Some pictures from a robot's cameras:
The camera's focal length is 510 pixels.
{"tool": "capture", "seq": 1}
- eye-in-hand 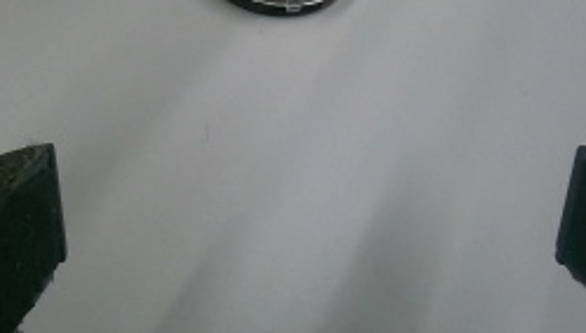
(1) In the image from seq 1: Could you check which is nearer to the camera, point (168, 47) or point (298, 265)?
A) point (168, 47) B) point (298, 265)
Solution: B
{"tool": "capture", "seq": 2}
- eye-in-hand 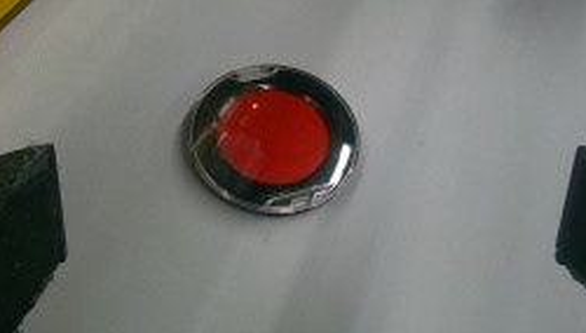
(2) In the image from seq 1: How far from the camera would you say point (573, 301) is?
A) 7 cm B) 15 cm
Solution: B
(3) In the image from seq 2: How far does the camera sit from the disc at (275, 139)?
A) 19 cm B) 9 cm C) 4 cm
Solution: A
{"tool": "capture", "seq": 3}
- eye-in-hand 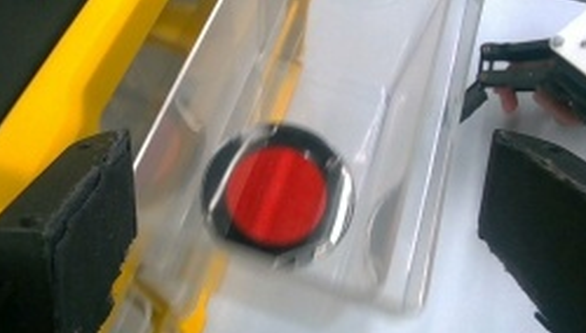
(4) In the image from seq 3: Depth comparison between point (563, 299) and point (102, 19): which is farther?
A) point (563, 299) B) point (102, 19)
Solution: B
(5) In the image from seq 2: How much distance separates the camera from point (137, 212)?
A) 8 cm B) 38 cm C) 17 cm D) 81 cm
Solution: C
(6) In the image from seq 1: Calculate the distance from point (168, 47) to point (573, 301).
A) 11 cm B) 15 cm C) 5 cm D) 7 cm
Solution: B
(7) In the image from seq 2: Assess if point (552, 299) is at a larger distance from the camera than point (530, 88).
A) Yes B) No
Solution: B
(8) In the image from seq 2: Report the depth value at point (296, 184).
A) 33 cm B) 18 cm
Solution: B
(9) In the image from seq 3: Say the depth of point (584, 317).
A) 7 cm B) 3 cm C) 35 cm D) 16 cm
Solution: A
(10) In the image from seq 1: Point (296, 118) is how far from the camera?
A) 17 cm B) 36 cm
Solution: A
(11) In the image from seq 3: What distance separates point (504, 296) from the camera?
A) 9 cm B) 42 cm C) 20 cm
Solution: B
